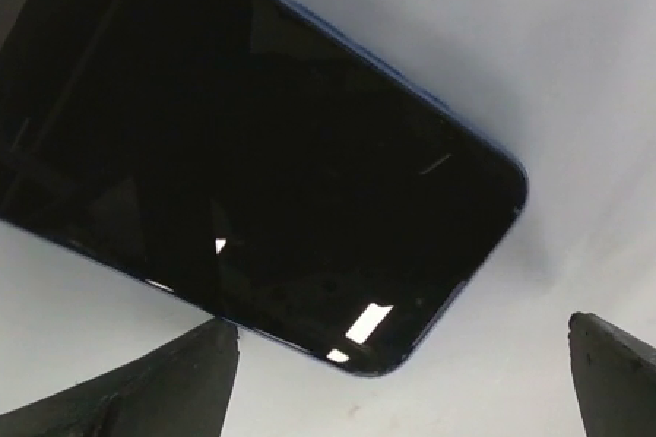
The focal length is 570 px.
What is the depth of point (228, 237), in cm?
13.6
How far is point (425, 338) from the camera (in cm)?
16.6
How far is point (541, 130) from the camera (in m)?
0.142
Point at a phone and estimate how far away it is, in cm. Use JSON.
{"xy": [170, 124], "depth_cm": 12.2}
